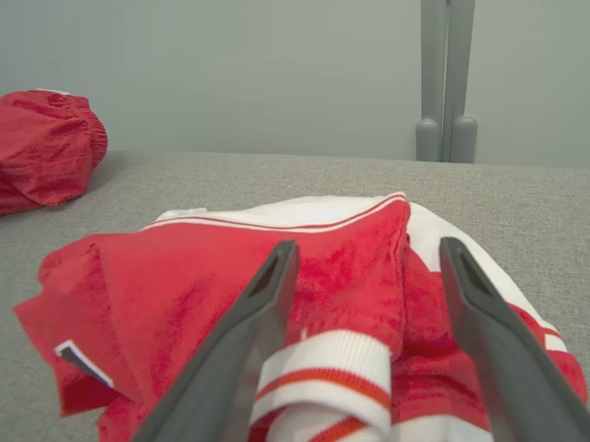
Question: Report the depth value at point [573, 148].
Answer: approx. 0.515 m

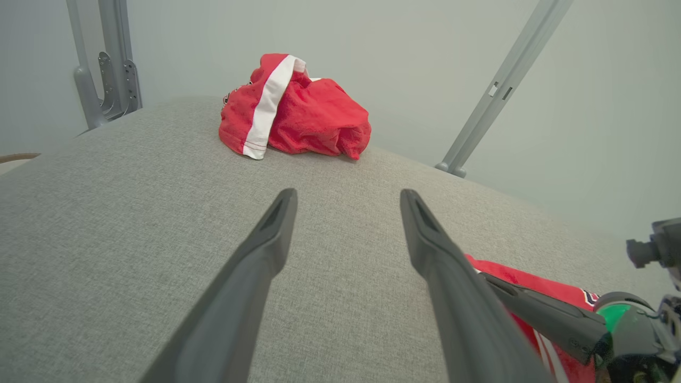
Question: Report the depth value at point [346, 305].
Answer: approx. 0.204 m

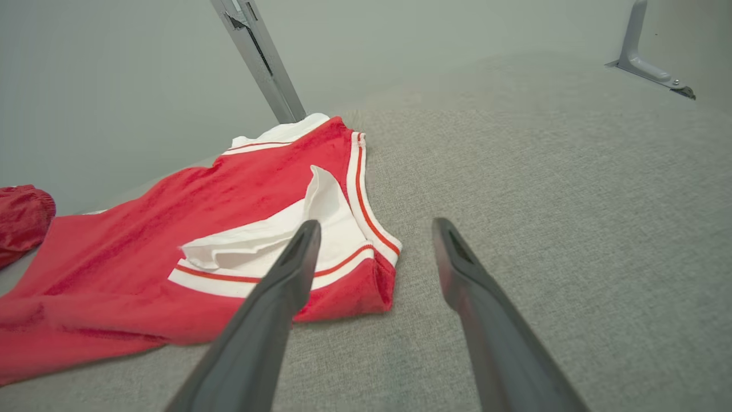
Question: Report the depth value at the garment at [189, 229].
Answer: approx. 0.254 m

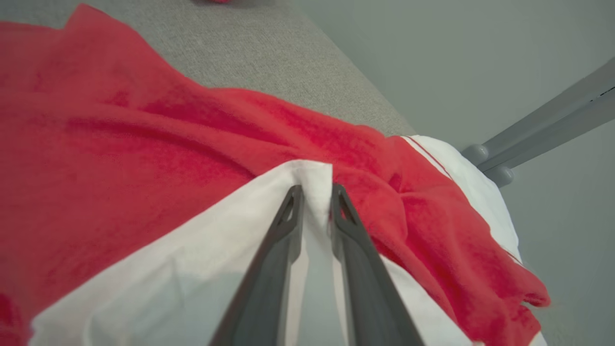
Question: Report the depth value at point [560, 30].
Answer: approx. 0.299 m

